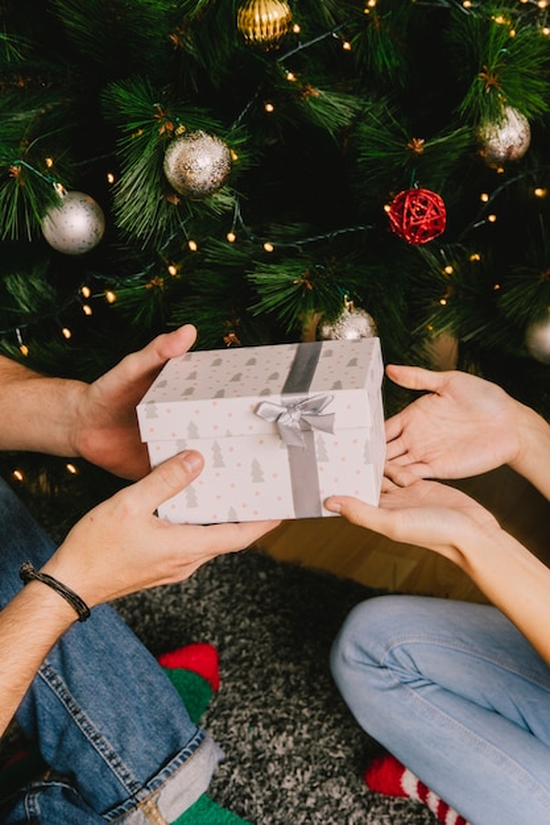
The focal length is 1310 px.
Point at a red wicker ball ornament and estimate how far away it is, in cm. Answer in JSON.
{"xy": [417, 215], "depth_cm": 121.9}
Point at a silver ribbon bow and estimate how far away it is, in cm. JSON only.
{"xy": [298, 418], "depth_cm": 109.0}
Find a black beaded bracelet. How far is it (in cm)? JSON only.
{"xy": [56, 587], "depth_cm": 114.9}
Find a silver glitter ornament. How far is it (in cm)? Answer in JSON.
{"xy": [197, 164], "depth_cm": 117.6}
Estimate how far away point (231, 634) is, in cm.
161.1
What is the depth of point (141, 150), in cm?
120.2
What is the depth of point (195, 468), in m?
1.133
